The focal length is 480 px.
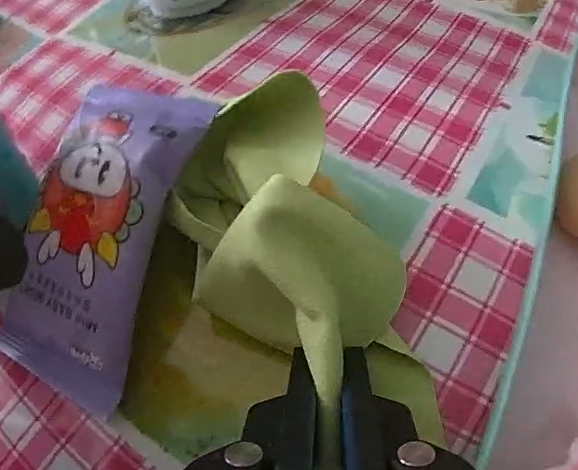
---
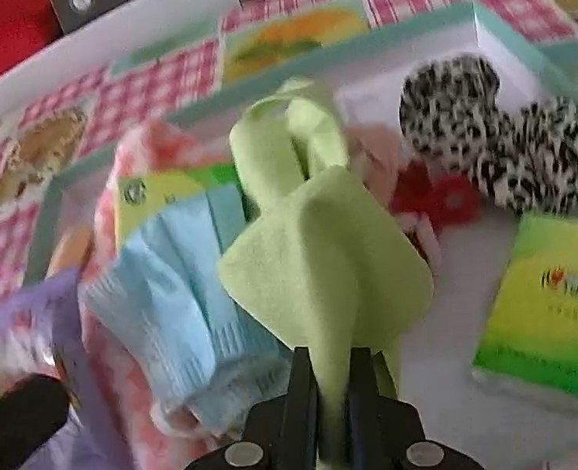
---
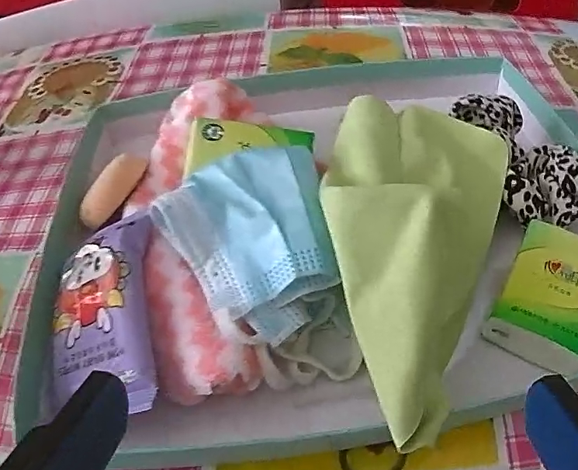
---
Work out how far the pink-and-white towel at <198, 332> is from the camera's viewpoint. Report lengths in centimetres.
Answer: Measured from the camera, the pink-and-white towel at <198, 332> is 18.3 cm away.
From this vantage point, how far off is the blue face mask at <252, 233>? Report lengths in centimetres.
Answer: The blue face mask at <252, 233> lies at roughly 19.4 cm from the camera.
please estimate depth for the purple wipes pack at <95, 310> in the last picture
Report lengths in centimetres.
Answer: The estimated depth of the purple wipes pack at <95, 310> in the last picture from the camera is 19.2 cm.
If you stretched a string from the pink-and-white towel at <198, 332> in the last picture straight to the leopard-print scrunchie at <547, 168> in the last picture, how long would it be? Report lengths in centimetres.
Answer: The Euclidean distance from the pink-and-white towel at <198, 332> in the last picture to the leopard-print scrunchie at <547, 168> in the last picture measures 19.4 cm.
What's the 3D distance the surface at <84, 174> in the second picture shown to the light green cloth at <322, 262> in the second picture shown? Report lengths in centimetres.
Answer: distance from the surface at <84, 174> in the second picture shown to the light green cloth at <322, 262> in the second picture shown is roughly 23.4 cm
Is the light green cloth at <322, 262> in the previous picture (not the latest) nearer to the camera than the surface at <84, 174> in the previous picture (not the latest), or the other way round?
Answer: Of the surface at <84, 174> in the previous picture (not the latest) and the light green cloth at <322, 262> in the previous picture (not the latest), the one in front from the camera's view is the light green cloth at <322, 262> in the previous picture (not the latest).
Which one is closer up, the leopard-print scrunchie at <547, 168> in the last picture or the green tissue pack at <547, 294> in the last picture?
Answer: Measured from the camera, the closer of the leopard-print scrunchie at <547, 168> in the last picture and the green tissue pack at <547, 294> in the last picture is the green tissue pack.
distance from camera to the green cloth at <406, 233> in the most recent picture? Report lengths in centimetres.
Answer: The green cloth at <406, 233> in the most recent picture is at a depth of 16.4 cm.
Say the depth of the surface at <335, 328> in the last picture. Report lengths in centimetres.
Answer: The camera is separated from the surface at <335, 328> in the last picture by 20.6 cm.
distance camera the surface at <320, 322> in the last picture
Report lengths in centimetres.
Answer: Looking through the camera, the surface at <320, 322> in the last picture is about 20.0 cm away.
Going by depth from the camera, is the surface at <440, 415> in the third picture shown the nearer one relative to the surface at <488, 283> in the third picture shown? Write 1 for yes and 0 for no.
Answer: 1
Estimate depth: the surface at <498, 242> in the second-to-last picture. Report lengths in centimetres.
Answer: The estimated depth of the surface at <498, 242> in the second-to-last picture from the camera is 18.1 cm.
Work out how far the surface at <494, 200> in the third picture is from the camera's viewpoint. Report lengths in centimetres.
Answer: Measured from the camera, the surface at <494, 200> in the third picture is 20.7 cm away.
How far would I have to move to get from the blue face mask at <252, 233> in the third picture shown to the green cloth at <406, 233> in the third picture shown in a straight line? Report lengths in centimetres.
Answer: The blue face mask at <252, 233> in the third picture shown and the green cloth at <406, 233> in the third picture shown sit about 6.3 cm from each other.
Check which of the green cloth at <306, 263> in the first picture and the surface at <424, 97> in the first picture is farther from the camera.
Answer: Out of the green cloth at <306, 263> in the first picture and the surface at <424, 97> in the first picture, the one further from the camera is the surface at <424, 97> in the first picture.
